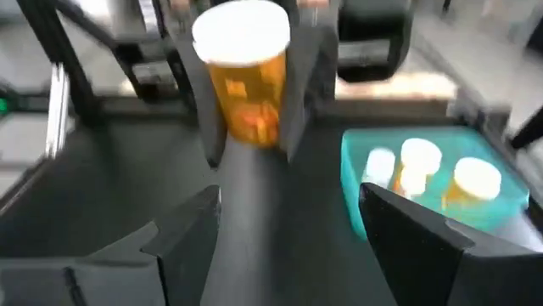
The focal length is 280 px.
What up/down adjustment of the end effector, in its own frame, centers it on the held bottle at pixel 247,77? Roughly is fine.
Move 4 centimetres up.
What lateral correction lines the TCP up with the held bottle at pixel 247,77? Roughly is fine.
Roughly 2 centimetres left.
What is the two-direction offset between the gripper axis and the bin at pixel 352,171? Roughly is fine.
It's 9 centimetres right and 8 centimetres down.
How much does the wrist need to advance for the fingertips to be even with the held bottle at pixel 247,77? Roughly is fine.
That'd be 3 centimetres.
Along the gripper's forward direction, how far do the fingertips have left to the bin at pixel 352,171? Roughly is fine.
About 20 centimetres.
